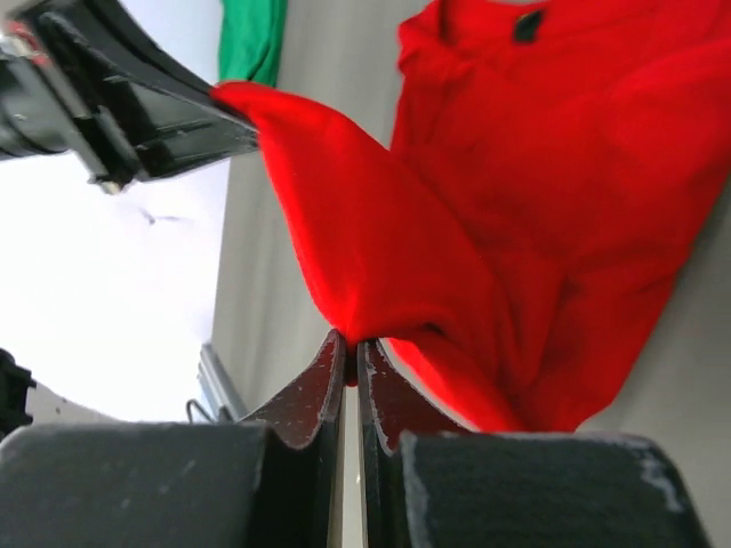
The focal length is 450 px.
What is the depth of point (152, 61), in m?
0.252
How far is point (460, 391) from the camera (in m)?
0.178
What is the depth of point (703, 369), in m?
0.180
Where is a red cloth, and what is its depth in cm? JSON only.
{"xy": [514, 244], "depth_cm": 24.2}
